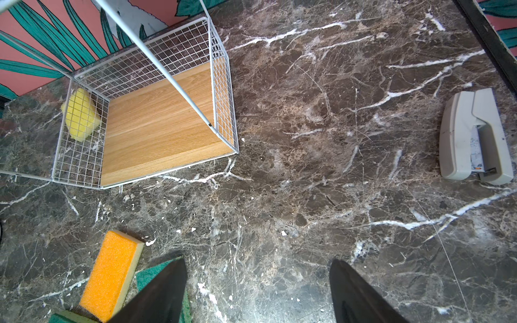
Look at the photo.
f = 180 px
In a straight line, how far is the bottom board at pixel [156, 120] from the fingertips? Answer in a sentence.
Distance from the claw tips to the bottom board at pixel [156, 120] is estimated at 365mm.
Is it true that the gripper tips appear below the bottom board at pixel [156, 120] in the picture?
Yes.
